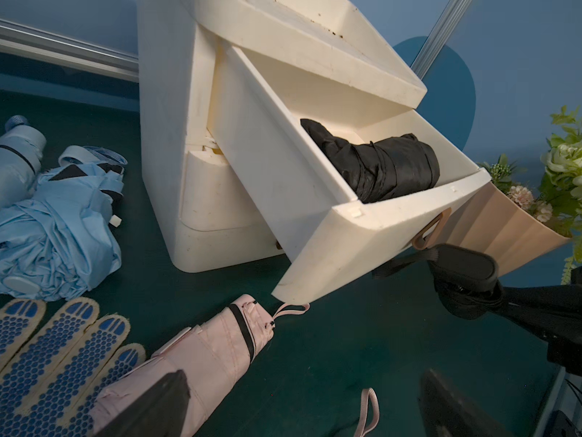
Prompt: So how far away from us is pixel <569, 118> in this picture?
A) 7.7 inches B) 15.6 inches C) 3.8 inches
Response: B) 15.6 inches

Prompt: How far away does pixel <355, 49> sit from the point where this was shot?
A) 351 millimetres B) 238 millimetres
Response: A) 351 millimetres

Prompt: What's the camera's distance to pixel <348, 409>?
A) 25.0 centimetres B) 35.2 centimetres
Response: A) 25.0 centimetres

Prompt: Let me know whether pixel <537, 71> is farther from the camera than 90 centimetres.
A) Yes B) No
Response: B) No

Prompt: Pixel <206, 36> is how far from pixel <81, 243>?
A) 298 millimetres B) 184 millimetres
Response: B) 184 millimetres

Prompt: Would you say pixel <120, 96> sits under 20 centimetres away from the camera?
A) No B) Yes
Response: A) No

